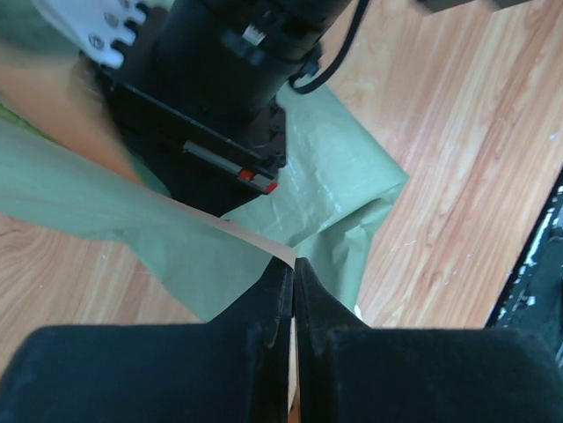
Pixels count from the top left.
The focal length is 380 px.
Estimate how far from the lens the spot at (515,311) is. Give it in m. 0.300 m
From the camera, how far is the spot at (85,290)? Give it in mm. 279 mm
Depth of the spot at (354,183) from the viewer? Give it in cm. 27.1 cm
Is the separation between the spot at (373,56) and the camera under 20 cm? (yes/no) No
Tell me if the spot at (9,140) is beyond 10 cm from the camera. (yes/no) Yes
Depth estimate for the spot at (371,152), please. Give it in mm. 273 mm
